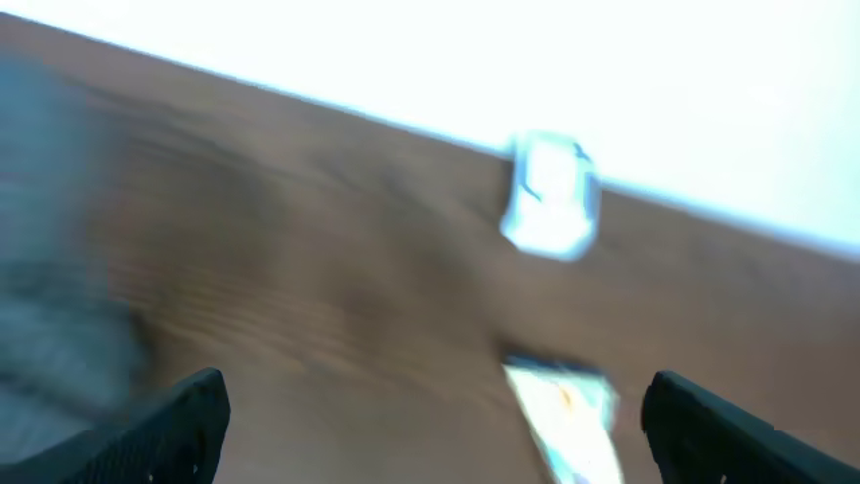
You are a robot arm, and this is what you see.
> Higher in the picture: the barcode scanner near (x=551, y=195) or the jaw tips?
The barcode scanner near (x=551, y=195)
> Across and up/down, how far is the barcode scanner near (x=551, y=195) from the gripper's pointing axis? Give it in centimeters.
13.5 cm to the right; 9.9 cm down
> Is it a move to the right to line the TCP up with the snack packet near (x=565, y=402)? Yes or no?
Yes
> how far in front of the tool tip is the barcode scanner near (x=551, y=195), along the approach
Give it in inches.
15.8 in
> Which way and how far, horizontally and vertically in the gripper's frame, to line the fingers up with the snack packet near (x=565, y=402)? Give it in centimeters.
12.9 cm to the right; 25.4 cm down
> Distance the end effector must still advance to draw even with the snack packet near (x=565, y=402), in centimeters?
24.2 cm
